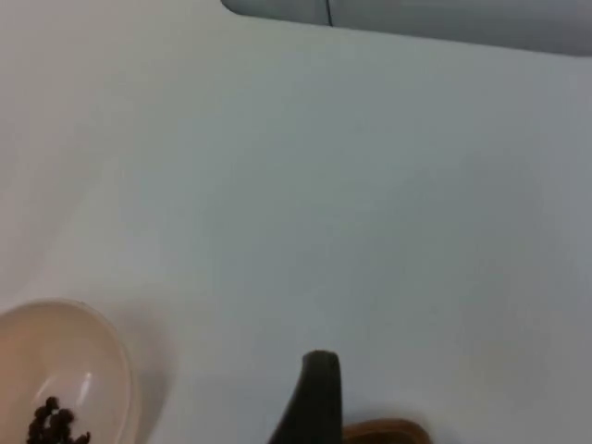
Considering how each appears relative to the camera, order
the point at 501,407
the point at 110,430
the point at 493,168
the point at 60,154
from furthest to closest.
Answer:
the point at 60,154 > the point at 493,168 > the point at 110,430 > the point at 501,407

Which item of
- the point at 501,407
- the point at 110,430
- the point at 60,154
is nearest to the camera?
the point at 501,407

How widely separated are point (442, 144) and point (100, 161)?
0.310 meters

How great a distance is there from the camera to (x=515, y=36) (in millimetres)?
528

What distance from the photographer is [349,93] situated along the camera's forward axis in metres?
0.514

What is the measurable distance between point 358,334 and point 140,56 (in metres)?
0.367

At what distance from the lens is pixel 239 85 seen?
0.541 meters

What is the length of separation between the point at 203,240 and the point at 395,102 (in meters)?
0.208

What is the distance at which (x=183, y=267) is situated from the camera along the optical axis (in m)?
0.466

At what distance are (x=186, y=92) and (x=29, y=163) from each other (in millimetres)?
164

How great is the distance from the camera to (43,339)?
0.421 meters

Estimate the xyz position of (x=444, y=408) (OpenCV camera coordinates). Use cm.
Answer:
(10.1, 11.5, 38.4)

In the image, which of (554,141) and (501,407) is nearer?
(501,407)

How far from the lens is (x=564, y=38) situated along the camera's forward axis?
513 millimetres

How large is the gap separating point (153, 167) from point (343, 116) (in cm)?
17.9

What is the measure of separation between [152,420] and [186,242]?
0.471 ft

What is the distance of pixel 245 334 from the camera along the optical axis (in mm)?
431

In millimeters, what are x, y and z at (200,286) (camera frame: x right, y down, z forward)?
(-77, 39, 456)

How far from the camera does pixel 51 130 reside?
21.93 inches

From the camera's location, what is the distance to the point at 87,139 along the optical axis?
1.786 feet

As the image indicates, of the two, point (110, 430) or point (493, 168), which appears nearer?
point (110, 430)

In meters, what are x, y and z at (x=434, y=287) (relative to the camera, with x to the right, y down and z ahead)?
(0.104, 0.037, 0.422)

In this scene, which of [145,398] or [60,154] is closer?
[145,398]
